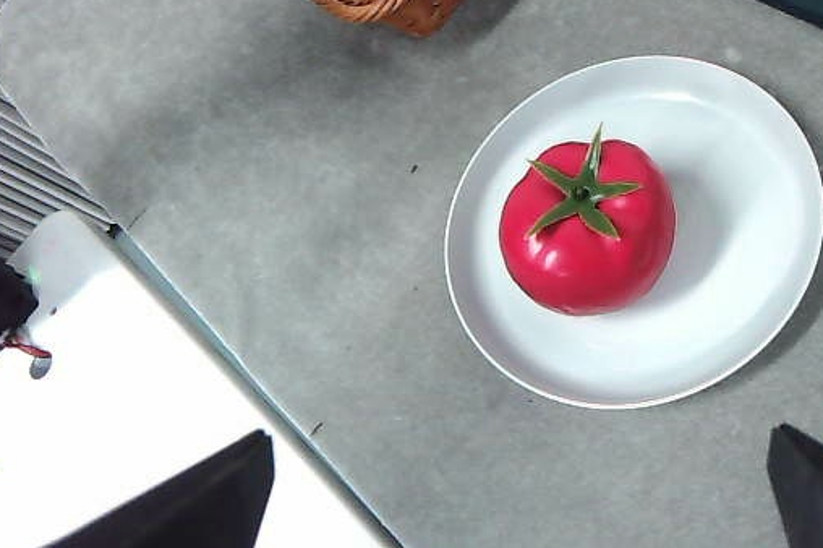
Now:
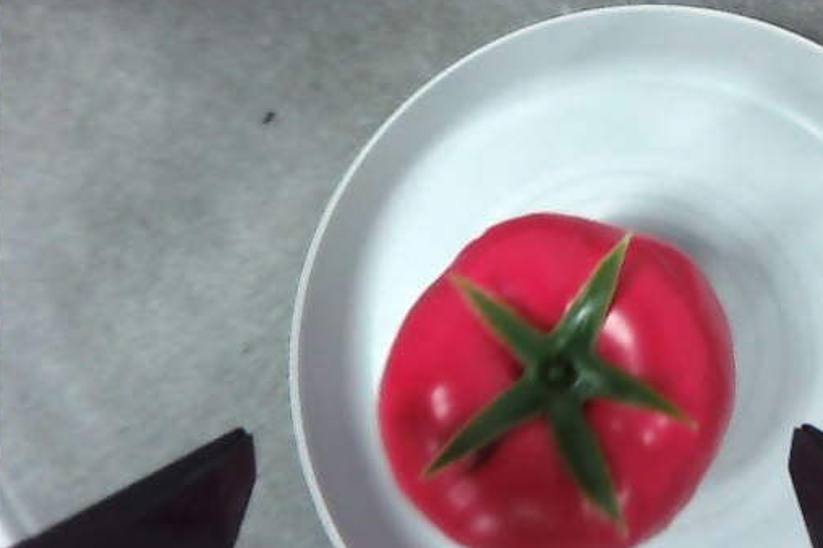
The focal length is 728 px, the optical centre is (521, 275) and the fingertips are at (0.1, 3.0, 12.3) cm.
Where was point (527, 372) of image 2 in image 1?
[567, 196]
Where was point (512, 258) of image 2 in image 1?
[554, 154]
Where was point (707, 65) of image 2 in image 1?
[648, 86]
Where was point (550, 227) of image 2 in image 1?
[570, 143]
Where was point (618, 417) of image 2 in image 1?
[613, 204]
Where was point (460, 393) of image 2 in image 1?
[537, 211]
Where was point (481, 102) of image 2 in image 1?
[532, 127]
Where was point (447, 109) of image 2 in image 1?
[516, 132]
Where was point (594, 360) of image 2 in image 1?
[597, 185]
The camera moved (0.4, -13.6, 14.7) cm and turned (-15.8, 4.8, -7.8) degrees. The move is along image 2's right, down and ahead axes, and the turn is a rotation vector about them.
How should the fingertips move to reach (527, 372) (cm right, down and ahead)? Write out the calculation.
Match in image 1: (567, 196)
Lens distortion: small
Without the rotation = (567, 196) rotated by (15.8, -4.8, 7.8) degrees = (532, -15)
Parallax in y = -15 − 372 = -387 px
Pixels from centre = -15 − 275 = -290 px
Depth = (focal length × move down − pixels from centre × move ahead) ÷ parallax = (728 × (-13.6) − (-290) × 14.7) ÷ (-387) = (-9900.8 − (-4263)) ÷ (-387) = -5637.8 ÷ (-387) = 14.6 cm
Right of the camera = (x − centre x) × depth ÷ focal length = (527 − 521) × 14.6 ÷ 728 = 0.1 cm
Down from the camera = (y − centre y) × depth ÷ focal length = (372 − 275) × 14.6 ÷ 728 = 1.9 cm
From the fingertips = (right, down, depth) − fingertips = (0.1, 1.9, 14.6) − (0.1, 3.0, 12.3) = (0.0, -1.1, 2.3) cm
Is that point where the fingertips would close? no
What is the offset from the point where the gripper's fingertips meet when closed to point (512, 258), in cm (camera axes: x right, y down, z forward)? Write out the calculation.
Match in image 1: (554, 154)
Lens distortion: small
Without the rotation = (554, 154) rotated by (15.8, -4.8, 7.8) degrees = (525, -65)
Parallax in y = -65 − 258 = -323 px
Pixels from centre = -65 − 275 = -340 px
Depth = (focal length × move down − pixels from centre × move ahead) ÷ parallax = (728 × (-13.6) − (-340) × 14.7) ÷ (-323) = (-9900.8 − (-4998)) ÷ (-323) = -4902.8 ÷ (-323) = 15.2 cm
Right of the camera = (x − centre x) × depth ÷ focal length = (512 − 521) × 15.2 ÷ 728 = -0.2 cm
Down from the camera = (y − centre y) × depth ÷ focal length = (258 − 275) × 15.2 ÷ 728 = -0.4 cm
From the fingertips = (right, down, depth) − fingertips = (-0.2, -0.4, 15.2) − (0.1, 3.0, 12.3) = (-0.3, -3.4, 2.9) cm
Is that point where the fingertips would close? no
